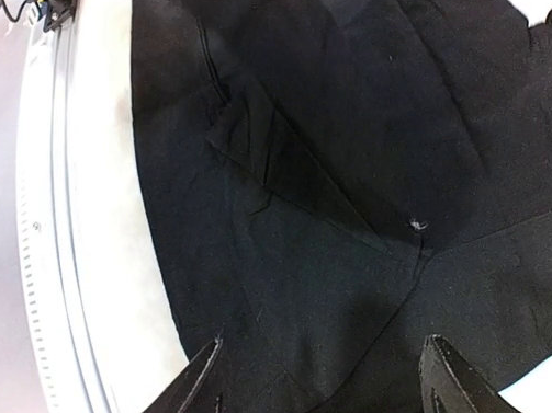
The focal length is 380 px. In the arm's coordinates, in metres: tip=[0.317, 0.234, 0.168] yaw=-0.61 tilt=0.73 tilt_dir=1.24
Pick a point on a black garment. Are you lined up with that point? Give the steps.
Black garment: at (383, 165)
Going straight down, the gripper lands at: (380, 304)
Gap right in the image ≈ 0.006 m
Gap up in the image ≈ 0.096 m
Image right, in the arm's axes = (cos(yaw), sin(yaw)) = (cos(-0.61), sin(-0.61)) = (0.820, -0.573)
Image up, in the arm's axes = (-sin(yaw), cos(yaw)) = (0.573, 0.820)
Move = gap right · image right + gap up · image up = 0.006 · (0.820, -0.573) + 0.096 · (0.573, 0.820) = (0.060, 0.075) m
New position = tip + move = (0.317, 0.234) + (0.060, 0.075) = (0.377, 0.309) m
Length of the move = √(0.060² + 0.075²) = 0.096 m
Lined up (within 0.02 m)? 0.096 ≥ 0.02, so no
